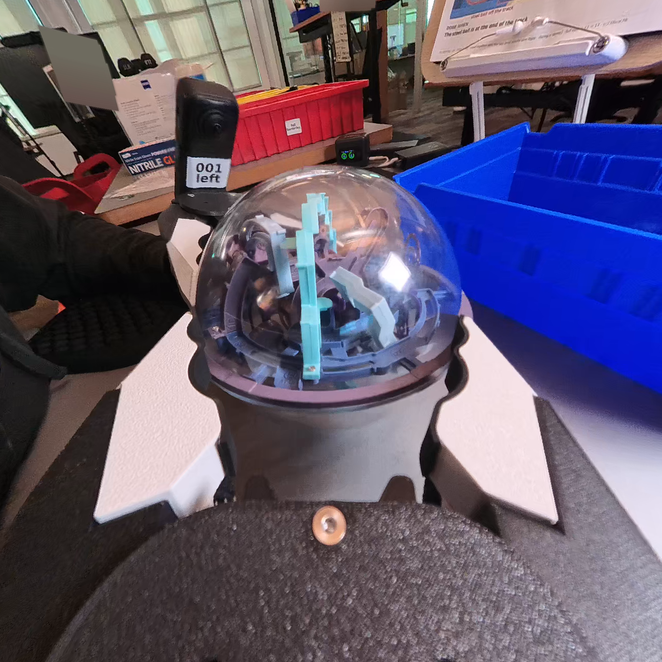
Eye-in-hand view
Q1. What's the range from the camera to the spot at pixel (524, 151)?
A1. 34.0 cm

Q2. I'd like the distance from the camera to the spot at pixel (143, 362).
A2. 9.3 cm

Q3. Please identify which of the spot at pixel (417, 48) and the spot at pixel (373, 234) is nearest the camera.
A3. the spot at pixel (373, 234)

